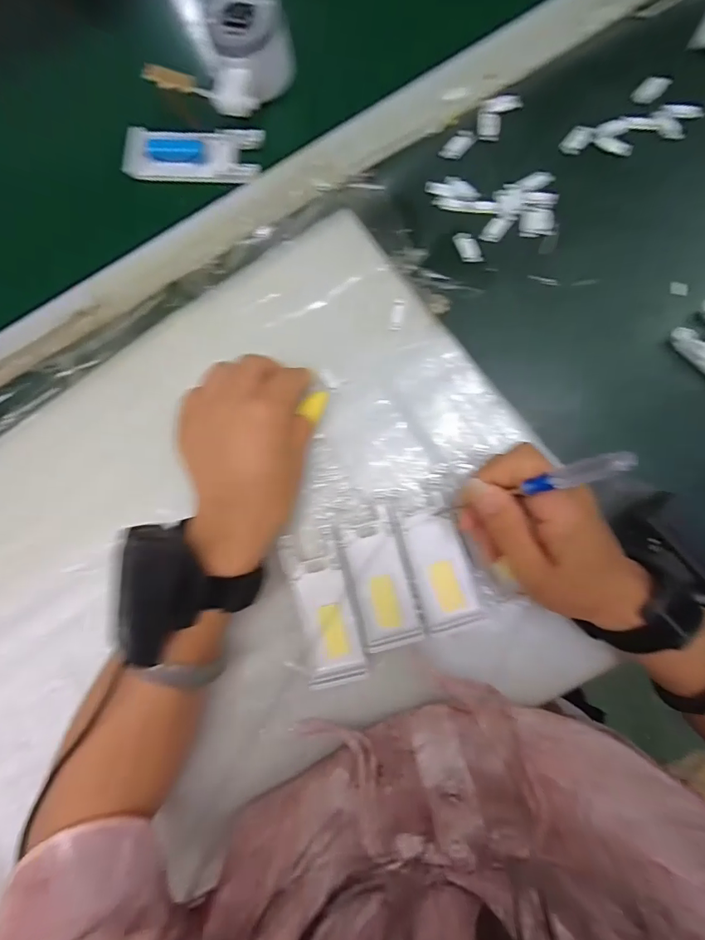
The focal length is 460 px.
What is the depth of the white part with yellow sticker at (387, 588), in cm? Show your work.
Edge pixels: (361, 512), (400, 646)
True span ≈ 9.7 cm
Apparent span = sqrt((400 - 361)^2 + (646 - 512)^2) = 140 px
Distance = focal length * true span / apparent span = 460 * 9.7 / 140 = 31.9 cm
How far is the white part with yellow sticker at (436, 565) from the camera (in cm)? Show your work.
Edge pixels: (424, 512), (456, 627)
True span ≈ 8.4 cm
Apparent span = sqrt((456 - 424)^2 + (627 - 512)^2) = 119 px
Distance = focal length * true span / apparent span = 460 * 8.4 / 119 = 32.5 cm
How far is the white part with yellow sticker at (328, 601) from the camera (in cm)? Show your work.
Edge pixels: (290, 535), (329, 685)
True span ≈ 10.8 cm
Apparent span = sqrt((329 - 290)^2 + (685 - 535)^2) = 155 px
Distance = focal length * true span / apparent span = 460 * 10.8 / 155 = 32.1 cm
